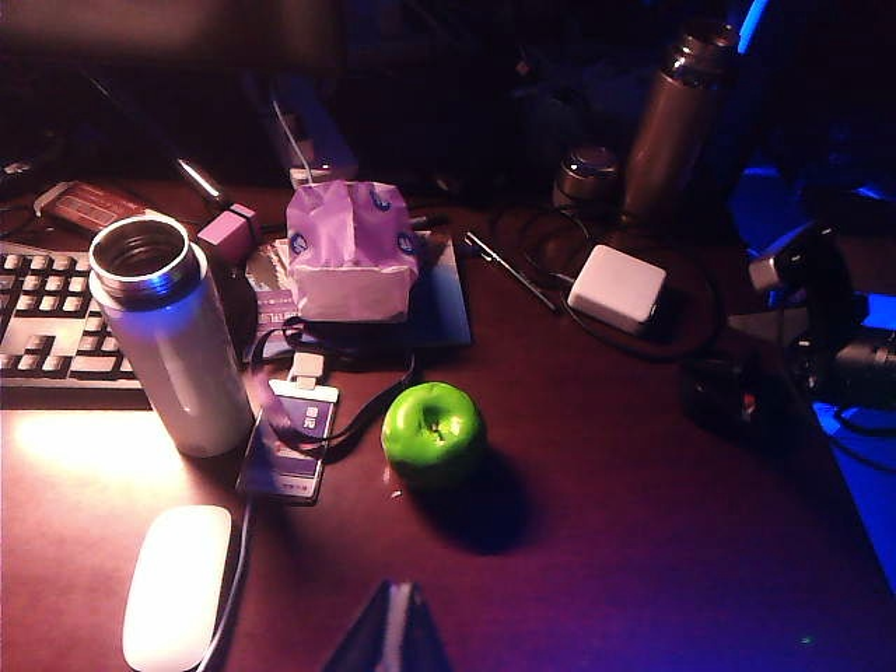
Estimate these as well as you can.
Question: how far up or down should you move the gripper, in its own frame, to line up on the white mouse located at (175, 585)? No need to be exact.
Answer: 28 cm down.

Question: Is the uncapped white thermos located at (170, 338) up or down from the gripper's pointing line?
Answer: Down.

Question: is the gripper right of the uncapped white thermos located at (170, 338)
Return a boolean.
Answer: True

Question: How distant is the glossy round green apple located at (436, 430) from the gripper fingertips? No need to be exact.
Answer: About 38 cm.

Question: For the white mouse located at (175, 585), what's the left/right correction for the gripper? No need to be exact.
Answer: 19 cm to the left.

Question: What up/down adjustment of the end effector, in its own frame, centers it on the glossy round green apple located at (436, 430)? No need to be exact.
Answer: 21 cm down.

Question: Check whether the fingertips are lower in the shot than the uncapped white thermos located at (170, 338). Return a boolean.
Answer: True.

